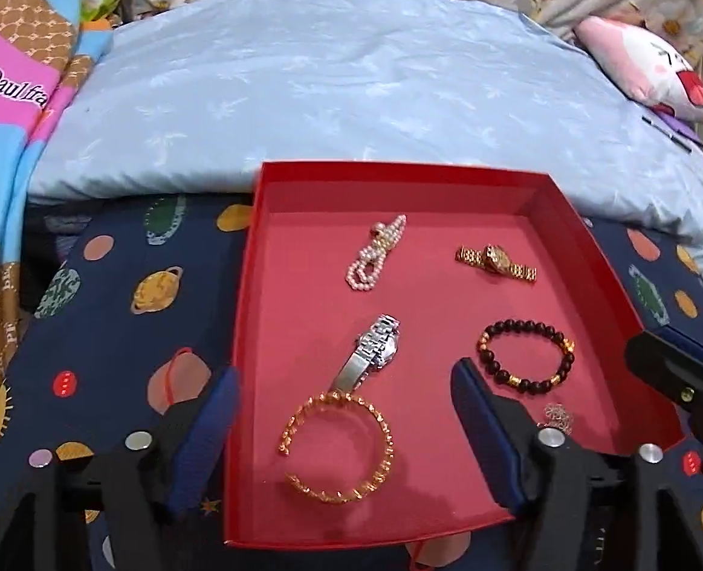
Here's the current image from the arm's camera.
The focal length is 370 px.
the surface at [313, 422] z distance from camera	18.9 cm
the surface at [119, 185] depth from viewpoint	26.1 cm
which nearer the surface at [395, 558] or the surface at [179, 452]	the surface at [179, 452]
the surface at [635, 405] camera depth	17.9 cm
